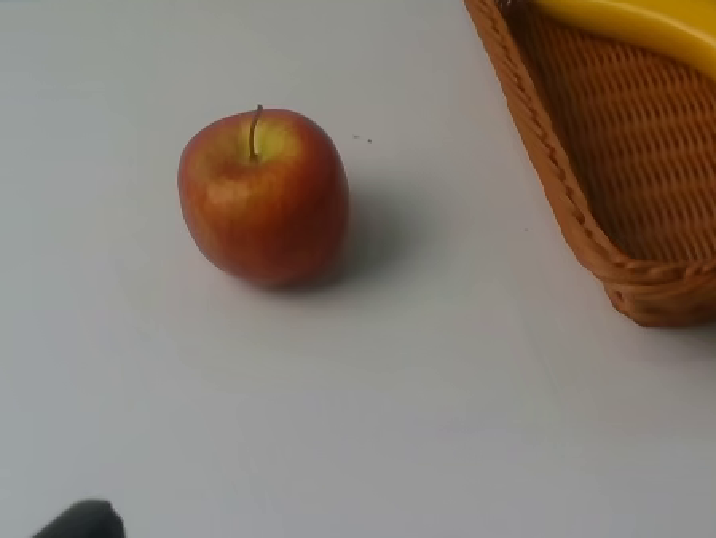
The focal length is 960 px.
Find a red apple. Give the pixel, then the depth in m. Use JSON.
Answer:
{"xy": [263, 195], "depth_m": 0.417}

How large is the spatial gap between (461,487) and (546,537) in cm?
3.9

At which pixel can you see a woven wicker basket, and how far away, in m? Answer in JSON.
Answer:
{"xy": [660, 286], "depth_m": 0.374}

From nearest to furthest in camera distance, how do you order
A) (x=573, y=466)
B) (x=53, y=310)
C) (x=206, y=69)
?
1. (x=573, y=466)
2. (x=53, y=310)
3. (x=206, y=69)

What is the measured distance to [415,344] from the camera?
441 mm

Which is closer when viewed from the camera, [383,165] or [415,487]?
[415,487]

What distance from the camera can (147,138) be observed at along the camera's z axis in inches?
21.24

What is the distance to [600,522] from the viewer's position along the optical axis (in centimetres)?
37.9

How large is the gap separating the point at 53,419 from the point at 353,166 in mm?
197

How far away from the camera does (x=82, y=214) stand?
1.657 feet

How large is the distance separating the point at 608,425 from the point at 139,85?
0.330 m

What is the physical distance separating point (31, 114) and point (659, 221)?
1.133 ft

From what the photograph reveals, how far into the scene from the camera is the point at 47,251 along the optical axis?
19.31 inches

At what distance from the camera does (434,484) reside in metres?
0.396

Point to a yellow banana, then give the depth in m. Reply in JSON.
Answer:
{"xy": [692, 35], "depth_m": 0.507}

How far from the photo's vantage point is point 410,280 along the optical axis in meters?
0.466

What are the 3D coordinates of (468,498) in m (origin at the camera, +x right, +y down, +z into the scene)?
(0.045, 0.094, 0.391)

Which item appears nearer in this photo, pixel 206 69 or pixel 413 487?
pixel 413 487

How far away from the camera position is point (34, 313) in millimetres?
467

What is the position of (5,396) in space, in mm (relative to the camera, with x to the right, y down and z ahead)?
(-155, 56, 438)
